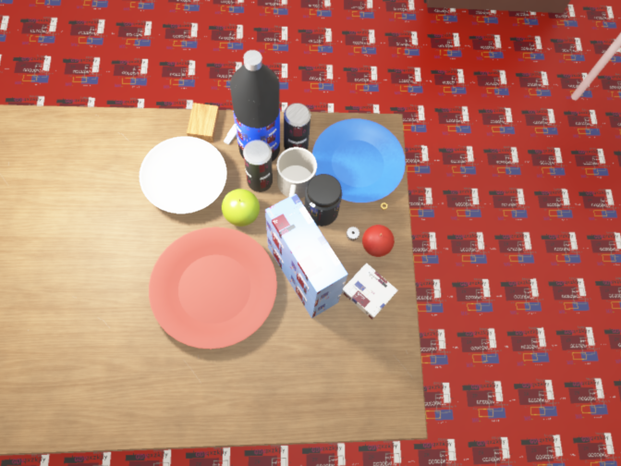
Looking through the camera, the jar near column 322, row 199 is about 115.1 centimeters away.
In camera coordinates, the can near column 258, row 165 has a depth of 115.4 centimeters.
Relative to the camera, the bottle near column 256, row 104 sits at a depth of 107.4 centimeters.
Going straight from the jar near column 322, row 199 to the bottle near column 256, row 104 covers 21.6 centimeters.
The plate near column 213, row 288 lies at roughly 119.2 centimeters from the camera.
The distance from the camera to the surface at column 346, row 165 comes out to 129.8 centimeters.
The estimated depth of the surface at column 185, row 193 from the camera is 125.9 centimeters.
The surface at column 250, row 310 is at a depth of 117.4 centimeters.
